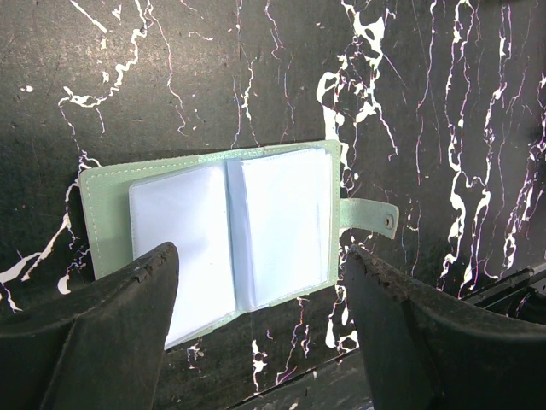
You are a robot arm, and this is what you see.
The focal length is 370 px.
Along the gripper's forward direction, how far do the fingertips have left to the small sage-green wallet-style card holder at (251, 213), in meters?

0.051

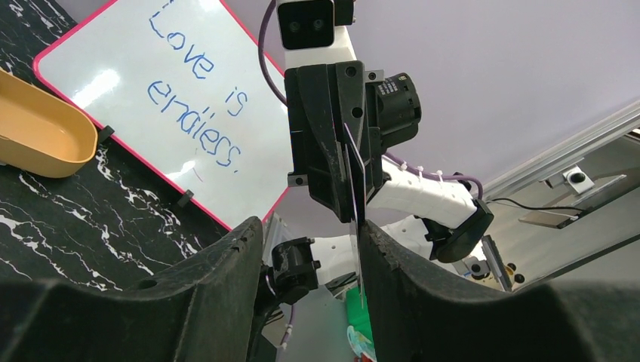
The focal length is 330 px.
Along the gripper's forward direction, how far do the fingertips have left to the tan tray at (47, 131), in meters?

0.240

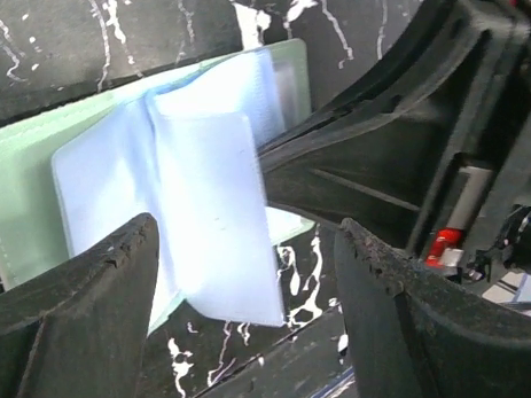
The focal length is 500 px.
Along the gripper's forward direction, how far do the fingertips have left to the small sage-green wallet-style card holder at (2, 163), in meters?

0.027

